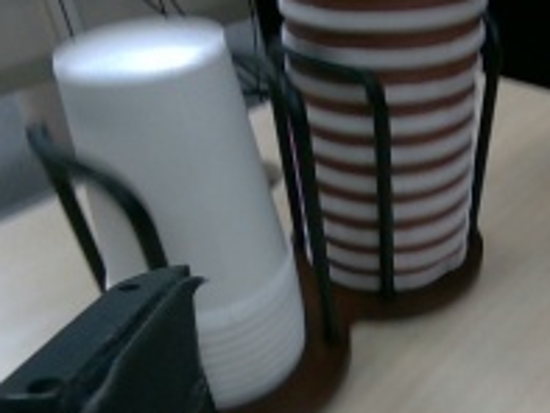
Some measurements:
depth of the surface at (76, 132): 20.7 cm.
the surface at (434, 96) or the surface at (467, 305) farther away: The surface at (467, 305).
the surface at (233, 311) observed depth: 22.7 cm.
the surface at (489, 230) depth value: 34.2 cm.
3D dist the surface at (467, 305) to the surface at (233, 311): 13.0 cm.
